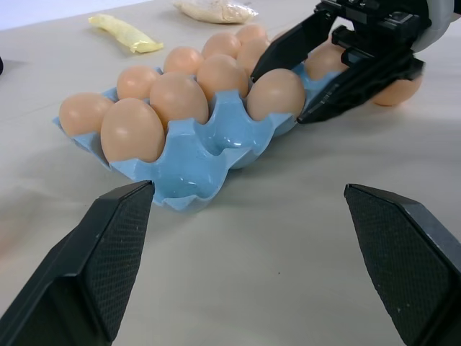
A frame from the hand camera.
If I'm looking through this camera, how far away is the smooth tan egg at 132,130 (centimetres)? 17.3 cm
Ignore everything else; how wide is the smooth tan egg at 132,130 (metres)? 0.037 m
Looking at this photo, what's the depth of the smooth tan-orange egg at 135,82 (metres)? 0.211 m
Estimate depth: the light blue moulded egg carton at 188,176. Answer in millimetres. 175 mm
